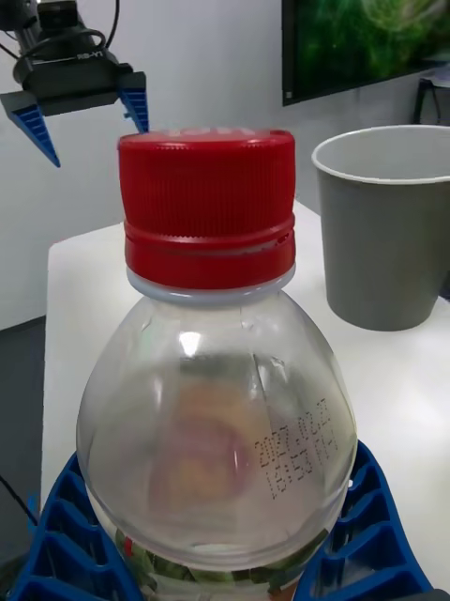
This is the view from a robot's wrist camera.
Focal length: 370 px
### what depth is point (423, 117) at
Close to 83.9 inches.

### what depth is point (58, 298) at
Close to 28.0 inches.

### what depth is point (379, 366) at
Close to 18.9 inches.

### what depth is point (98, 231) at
Close to 36.8 inches.

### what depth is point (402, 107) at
Close to 83.4 inches.

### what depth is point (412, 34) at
Close to 56.7 inches.

